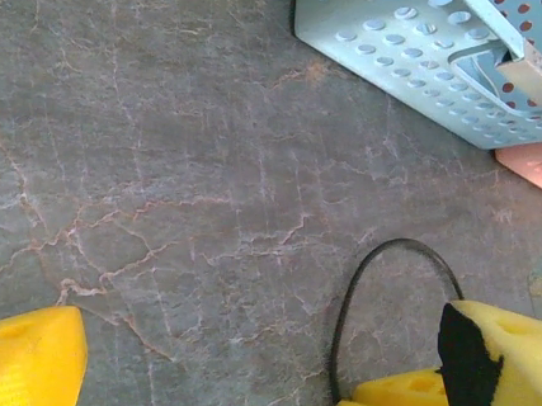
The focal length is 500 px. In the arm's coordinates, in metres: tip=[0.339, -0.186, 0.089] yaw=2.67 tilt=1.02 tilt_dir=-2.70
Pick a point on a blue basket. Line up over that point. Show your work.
Blue basket: pixel (411, 55)
Where the gripper would land: (80, 317)
Error right in the image ≈ 0.131 m
Error up in the image ≈ 0.113 m
Image right, in the arm's axes = (cos(yaw), sin(yaw)) = (cos(2.67), sin(2.67)) = (-0.891, 0.454)
Image up, in the arm's axes = (-sin(yaw), cos(yaw)) = (-0.454, -0.891)
Move = error right × image right + error up × image up = 0.131 × (-0.891, 0.454) + 0.113 × (-0.454, -0.891) = (-0.168, -0.041) m
Goal = tip + move = (0.339, -0.186) + (-0.168, -0.041) = (0.171, -0.227) m
Distance to move = √((-0.168)² + (-0.041)²) = 0.173 m
Already lined up (within 0.02 m)? 0.173 ≥ 0.02, so no
